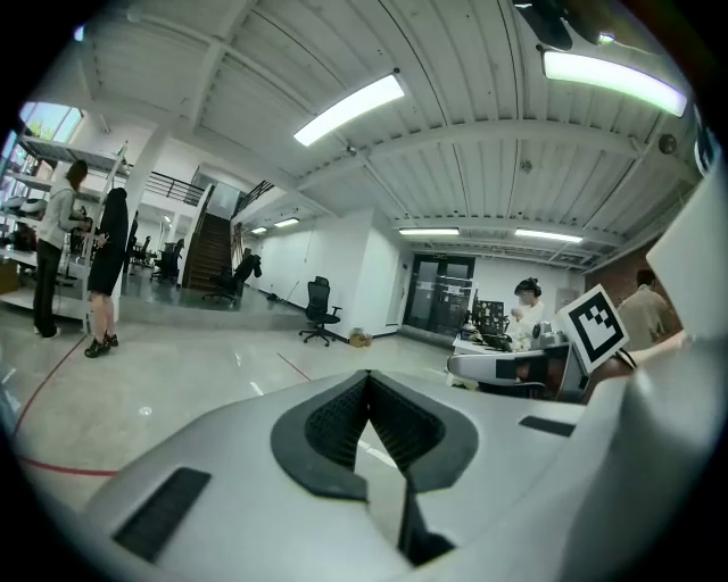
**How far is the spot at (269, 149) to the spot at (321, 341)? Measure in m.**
3.236 meters

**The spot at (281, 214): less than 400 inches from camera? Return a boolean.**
true

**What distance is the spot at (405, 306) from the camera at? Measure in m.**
5.139 meters

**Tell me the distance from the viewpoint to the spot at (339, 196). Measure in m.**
3.069 meters

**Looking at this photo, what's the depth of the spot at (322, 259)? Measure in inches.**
151.4 inches

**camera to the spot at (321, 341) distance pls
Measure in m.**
2.902 meters

